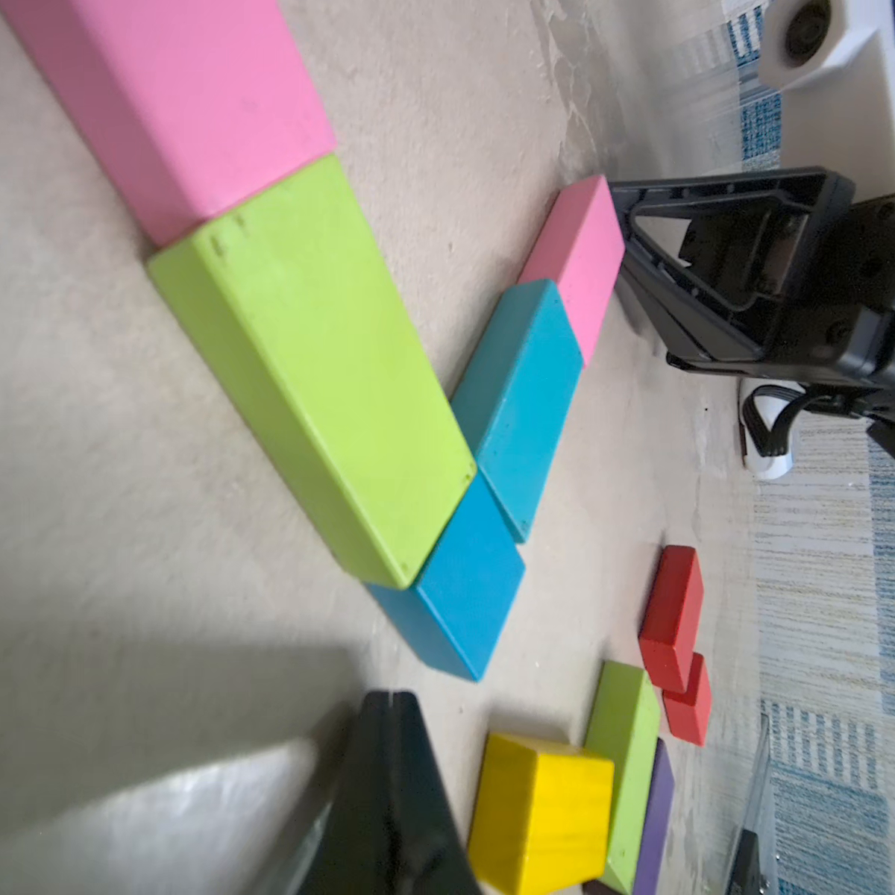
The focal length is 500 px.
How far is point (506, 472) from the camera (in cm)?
10.5
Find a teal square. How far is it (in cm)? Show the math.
Pixel: (465, 597)
Endpoints: (412, 647), (513, 542)
Apparent size = sqrt((513 - 412)^2 + (647 - 542)^2) = 146 px
True size: about 2.9 cm
Depth = focal length * true size / apparent size = 500 * 2.9 / 146 = 9.9 cm
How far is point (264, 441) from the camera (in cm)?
7.4
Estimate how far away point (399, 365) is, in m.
0.081
